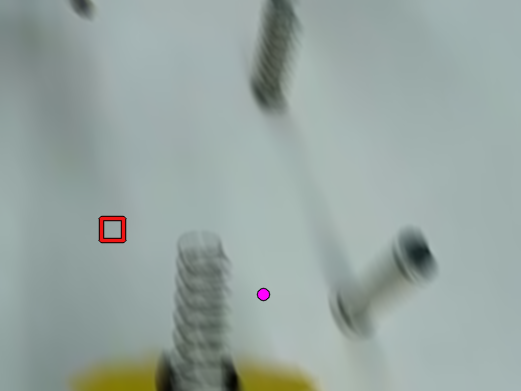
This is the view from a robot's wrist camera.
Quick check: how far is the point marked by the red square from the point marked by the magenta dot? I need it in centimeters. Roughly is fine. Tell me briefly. About 7cm, straight-line.
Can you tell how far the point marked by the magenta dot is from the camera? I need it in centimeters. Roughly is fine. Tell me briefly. It's 16cm away.
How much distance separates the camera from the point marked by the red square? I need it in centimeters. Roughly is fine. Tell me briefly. The depth is 17cm.
